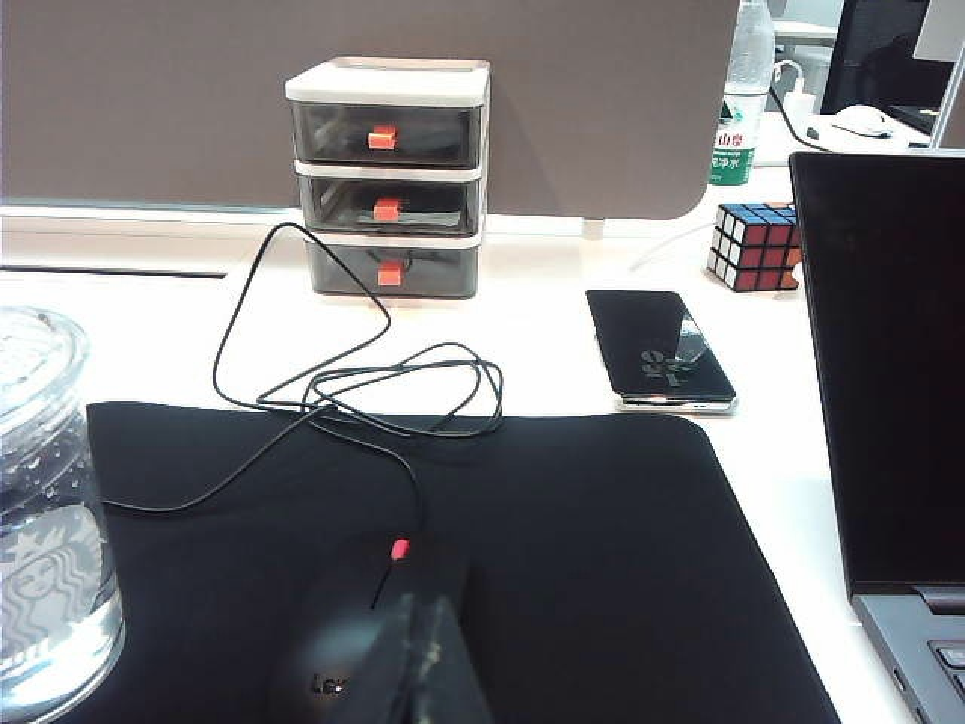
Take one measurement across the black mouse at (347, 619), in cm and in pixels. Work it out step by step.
True size: about 8.2 cm
Edges: (271, 682), (442, 543)
Size in pixels = sqrt((442 - 271)^2 + (682 - 543)^2) = 220 px
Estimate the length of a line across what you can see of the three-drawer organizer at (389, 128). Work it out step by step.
True size: about 13.2 cm
Edges: (296, 174), (485, 180)
Size in pixels = sqrt((485 - 296)^2 + (180 - 174)^2) = 189 px
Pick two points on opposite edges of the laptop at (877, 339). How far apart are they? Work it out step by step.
True size: about 21.6 cm
Edges: (877, 157), (877, 652)
Size in pixels = 652 - 157 = 495 px
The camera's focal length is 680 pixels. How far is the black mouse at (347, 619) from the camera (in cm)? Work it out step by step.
Distance = focal length * true size / size in pixels = 680 * 8.2 / 220 = 25.3 cm
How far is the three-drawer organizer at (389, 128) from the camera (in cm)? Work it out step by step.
Distance = focal length * true size / size in pixels = 680 * 13.2 / 189 = 47.5 cm
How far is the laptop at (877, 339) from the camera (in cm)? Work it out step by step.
Distance = focal length * true size / size in pixels = 680 * 21.6 / 495 = 29.7 cm
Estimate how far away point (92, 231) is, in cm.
64.9
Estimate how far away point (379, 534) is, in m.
0.287
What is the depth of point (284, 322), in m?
0.500
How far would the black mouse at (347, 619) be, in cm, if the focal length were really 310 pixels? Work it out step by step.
Distance = focal length * true size / size in pixels = 310 * 8.2 / 220 = 11.6 cm
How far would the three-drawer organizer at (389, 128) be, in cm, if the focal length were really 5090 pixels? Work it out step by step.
Distance = focal length * true size / size in pixels = 5090 * 13.2 / 189 = 355.5 cm
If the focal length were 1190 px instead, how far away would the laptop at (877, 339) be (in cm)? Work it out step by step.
Distance = focal length * true size / size in pixels = 1190 * 21.6 / 495 = 51.9 cm
